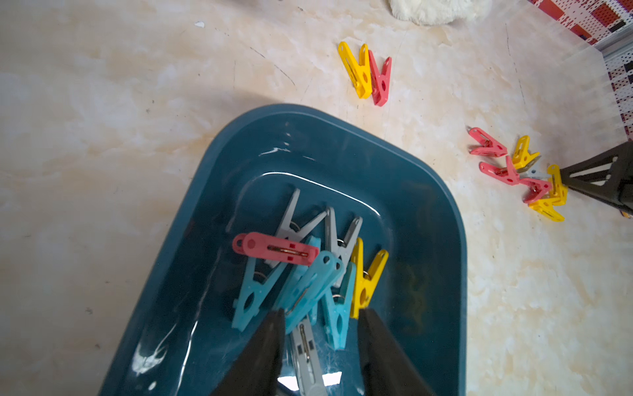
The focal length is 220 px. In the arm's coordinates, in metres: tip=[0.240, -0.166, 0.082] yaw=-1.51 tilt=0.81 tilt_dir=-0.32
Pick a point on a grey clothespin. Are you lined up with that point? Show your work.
Grey clothespin: pixel (341, 250)
Spot straight below the gripper: (289, 301)
Gap right in the picture ≈ 0.040 m
Gap up in the picture ≈ 0.031 m
Picture right, in the arm's axes = (cos(yaw), sin(yaw)) = (cos(-1.51), sin(-1.51)) = (0.061, -0.998)
Picture up, in the arm's axes = (-sin(yaw), cos(yaw)) = (0.998, 0.061)
Move = gap right · picture right + gap up · picture up = 0.040 · (0.061, -0.998) + 0.031 · (0.998, 0.061) = (0.033, -0.038) m
Target = tip + move = (0.240, -0.166) + (0.033, -0.038) = (0.273, -0.204) m
Length of the move = √(0.033² + (-0.038)²) = 0.050 m
Lined up (within 0.02 m)? 0.050 ≥ 0.02, so no
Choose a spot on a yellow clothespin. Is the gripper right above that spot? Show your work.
Yellow clothespin: pixel (359, 72)
Spot straight below the gripper: (289, 301)
Gap right in the picture ≈ 0.063 m
Gap up in the picture ≈ 0.189 m
Picture right, in the arm's axes = (cos(yaw), sin(yaw)) = (cos(-1.51), sin(-1.51)) = (0.061, -0.998)
Picture up, in the arm's axes = (-sin(yaw), cos(yaw)) = (0.998, 0.061)
Move = gap right · picture right + gap up · picture up = 0.063 · (0.061, -0.998) + 0.189 · (0.998, 0.061) = (0.192, -0.051) m
Target = tip + move = (0.240, -0.166) + (0.192, -0.051) = (0.432, -0.217) m
Length of the move = √(0.192² + (-0.051)²) = 0.199 m
Lined up (within 0.02 m)? 0.199 ≥ 0.02, so no
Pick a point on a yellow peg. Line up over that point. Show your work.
Yellow peg: pixel (524, 158)
Spot straight below the gripper: (289, 301)
Gap right in the picture ≈ 0.310 m
Gap up in the picture ≈ 0.144 m
Picture right, in the arm's axes = (cos(yaw), sin(yaw)) = (cos(-1.51), sin(-1.51)) = (0.061, -0.998)
Picture up, in the arm's axes = (-sin(yaw), cos(yaw)) = (0.998, 0.061)
Move = gap right · picture right + gap up · picture up = 0.310 · (0.061, -0.998) + 0.144 · (0.998, 0.061) = (0.163, -0.301) m
Target = tip + move = (0.240, -0.166) + (0.163, -0.301) = (0.403, -0.467) m
Length of the move = √(0.163² + (-0.301)²) = 0.342 m
Lined up to begin with (within 0.02 m)? 0.342 ≥ 0.02, so no
